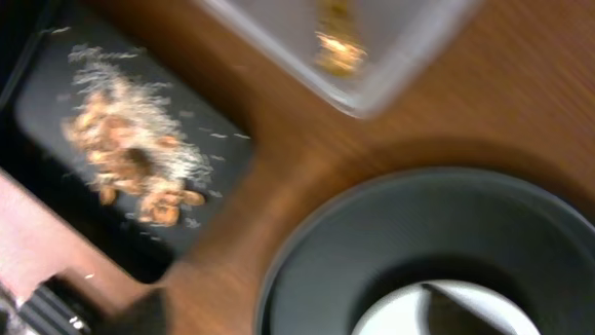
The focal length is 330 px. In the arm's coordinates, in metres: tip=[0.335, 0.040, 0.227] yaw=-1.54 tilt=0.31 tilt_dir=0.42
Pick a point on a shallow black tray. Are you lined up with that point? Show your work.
Shallow black tray: pixel (25, 96)
Spot straight below the gripper: (327, 180)
Gap right in the image ≈ -0.319 m
Gap up in the image ≈ 0.082 m
Image right, in the arm's axes = (cos(yaw), sin(yaw)) = (cos(-1.54), sin(-1.54)) = (0.031, -1.000)
Image up, in the arm's axes = (-sin(yaw), cos(yaw)) = (1.000, 0.031)
Move = gap right × image right + gap up × image up = -0.319 × (0.031, -1.000) + 0.082 × (1.000, 0.031) = (0.072, 0.322) m
New position = tip + move = (0.335, 0.040) + (0.072, 0.322) = (0.407, 0.362) m
Distance to move = √(0.072² + 0.322²) = 0.330 m
Lined up (within 0.02 m)? 0.330 ≥ 0.02, so no
